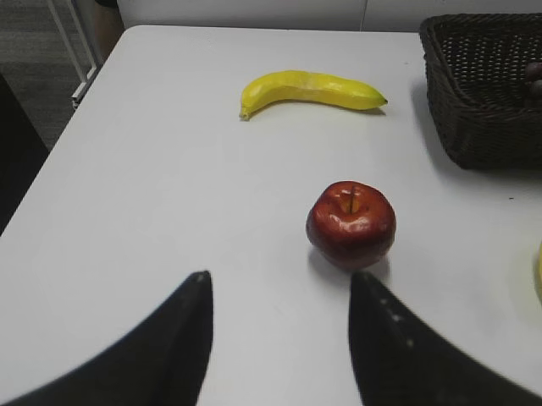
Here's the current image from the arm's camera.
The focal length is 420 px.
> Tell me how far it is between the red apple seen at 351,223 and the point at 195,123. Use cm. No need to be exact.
27 cm
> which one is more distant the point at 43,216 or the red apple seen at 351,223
The point at 43,216
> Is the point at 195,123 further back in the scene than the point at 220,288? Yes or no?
Yes
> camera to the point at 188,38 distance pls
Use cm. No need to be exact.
64 cm
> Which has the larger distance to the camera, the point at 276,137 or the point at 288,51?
The point at 288,51
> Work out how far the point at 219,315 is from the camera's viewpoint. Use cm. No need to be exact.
35 cm
